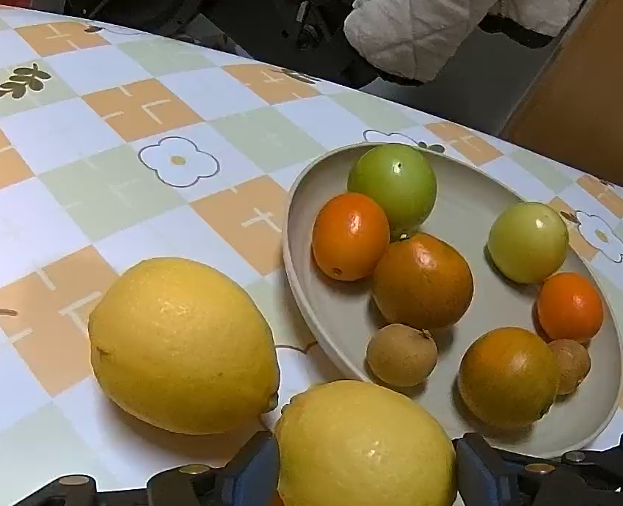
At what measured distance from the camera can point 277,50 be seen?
104.3cm

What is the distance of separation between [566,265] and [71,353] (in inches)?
10.90

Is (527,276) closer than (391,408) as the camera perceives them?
No

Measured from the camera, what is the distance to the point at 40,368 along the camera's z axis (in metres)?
0.183

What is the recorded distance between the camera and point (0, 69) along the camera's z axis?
0.293 metres

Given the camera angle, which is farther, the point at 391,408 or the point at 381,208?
the point at 381,208

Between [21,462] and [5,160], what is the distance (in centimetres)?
15.6

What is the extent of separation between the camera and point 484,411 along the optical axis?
0.690ft

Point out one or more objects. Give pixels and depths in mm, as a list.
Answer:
- bench (11, 230): 219 mm

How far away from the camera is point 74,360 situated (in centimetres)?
19.0

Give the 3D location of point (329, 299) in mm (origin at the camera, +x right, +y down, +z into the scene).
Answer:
(8, 21, 245)

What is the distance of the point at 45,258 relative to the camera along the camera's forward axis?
0.710 feet

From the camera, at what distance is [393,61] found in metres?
0.753

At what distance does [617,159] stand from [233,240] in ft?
1.792

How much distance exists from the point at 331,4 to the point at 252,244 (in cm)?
77.5

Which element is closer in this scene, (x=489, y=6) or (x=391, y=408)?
(x=391, y=408)

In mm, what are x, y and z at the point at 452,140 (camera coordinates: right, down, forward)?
(108, -90, 414)

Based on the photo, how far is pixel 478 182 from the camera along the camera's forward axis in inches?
13.02
